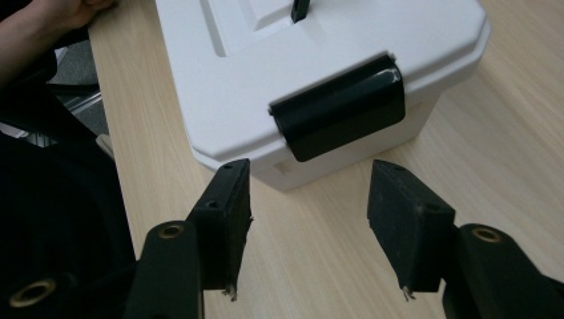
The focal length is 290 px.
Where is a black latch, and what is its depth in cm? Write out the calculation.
Location: (349, 108)
Opposite edges: (285, 135), (402, 83)
Span in the image = sqrt((402 - 285)**2 + (135 - 83)**2) = 128 px
Physical span ~ 6.4 cm
Depth = focal length * physical span / span in the image = 290 * 6.4 / 128 = 14.5 cm
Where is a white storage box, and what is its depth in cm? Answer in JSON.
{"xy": [265, 69], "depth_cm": 16.6}
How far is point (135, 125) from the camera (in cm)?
37.3
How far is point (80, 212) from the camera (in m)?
0.378
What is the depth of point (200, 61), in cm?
17.9
